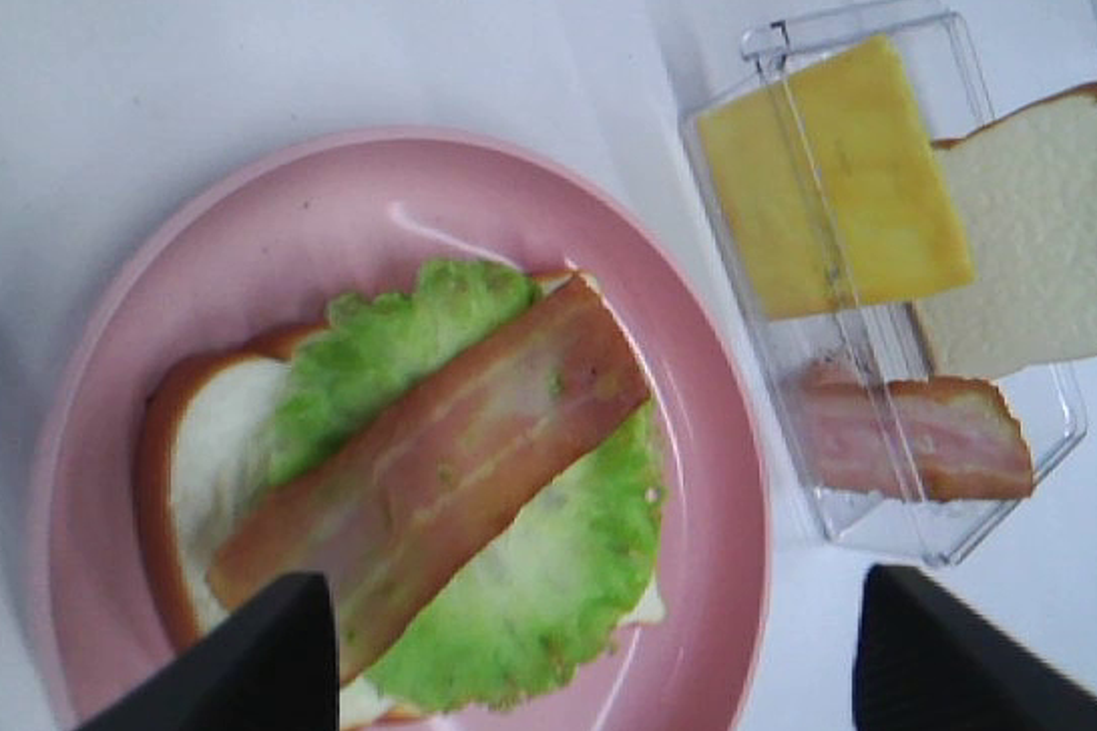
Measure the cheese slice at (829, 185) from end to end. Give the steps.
Physical span ≈ 7.6 cm
Endpoints: (791, 77), (872, 302)
Span in the image = √((872 − 791)² + (302 − 77)²) = 239 px
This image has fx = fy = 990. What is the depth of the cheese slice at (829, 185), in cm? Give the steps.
Depth = focal length × physical span ÷ span in the image = 990 × 7.6 ÷ 239 = 31.5 cm
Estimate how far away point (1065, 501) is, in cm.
51.2
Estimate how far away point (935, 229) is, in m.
0.30
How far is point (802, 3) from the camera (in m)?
0.42
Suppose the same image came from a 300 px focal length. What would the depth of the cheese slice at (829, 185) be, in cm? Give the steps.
Depth = focal length × physical span ÷ span in the image = 300 × 7.6 ÷ 239 = 9.5 cm
